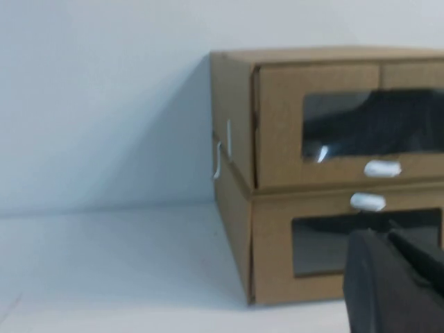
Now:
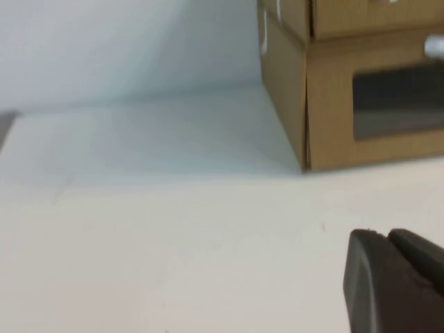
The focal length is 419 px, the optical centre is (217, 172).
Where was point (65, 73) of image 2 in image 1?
[24, 185]
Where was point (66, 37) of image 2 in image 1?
[30, 152]
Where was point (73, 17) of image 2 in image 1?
[40, 136]
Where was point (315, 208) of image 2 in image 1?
out of view
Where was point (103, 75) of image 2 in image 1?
[62, 189]
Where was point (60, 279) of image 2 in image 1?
out of view
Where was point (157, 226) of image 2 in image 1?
out of view
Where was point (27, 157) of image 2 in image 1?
out of view
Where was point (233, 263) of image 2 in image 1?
out of view
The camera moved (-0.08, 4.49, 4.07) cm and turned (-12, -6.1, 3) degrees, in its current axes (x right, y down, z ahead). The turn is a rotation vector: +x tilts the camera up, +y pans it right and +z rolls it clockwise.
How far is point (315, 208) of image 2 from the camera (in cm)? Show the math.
Same point in image 1: out of view, so can't triangulate
Estimated depth ≈ 40.5 cm
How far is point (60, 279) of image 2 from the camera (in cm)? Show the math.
Same point in image 1: out of view, so can't triangulate
Estimated depth ≈ 35.8 cm
